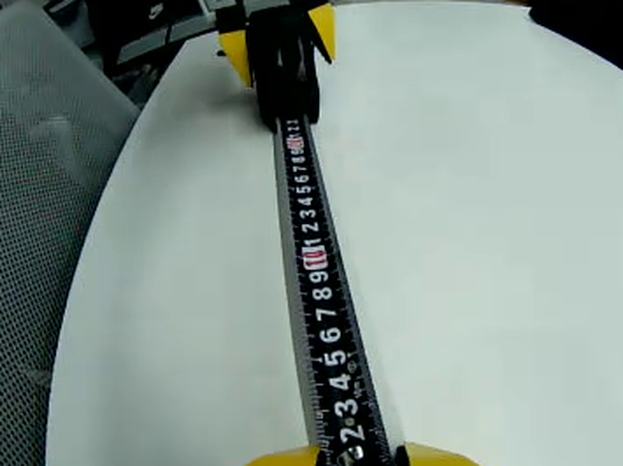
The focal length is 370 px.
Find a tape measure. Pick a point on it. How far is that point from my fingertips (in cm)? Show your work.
Where the fingertips would meet: at (362, 443), depth ≈ 12.5 cm
Tape measure: at (334, 379), depth ≈ 13.3 cm
Forward = object depth - fingertip depth = 13.3 - 12.5 = 0.8 cm
Right of the fingertips ≈ -1.0 cm
Down from the fingertips ≈ -2.3 cm
Straight-line distance = sqrt(forward^2 + right^2 + down^2) = sqrt(0.8^2 + (-1.0)^2 + (-2.3)^2) = 2.6 cm
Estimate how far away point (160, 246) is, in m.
0.198
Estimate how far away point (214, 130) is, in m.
0.271
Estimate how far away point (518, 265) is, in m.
0.173
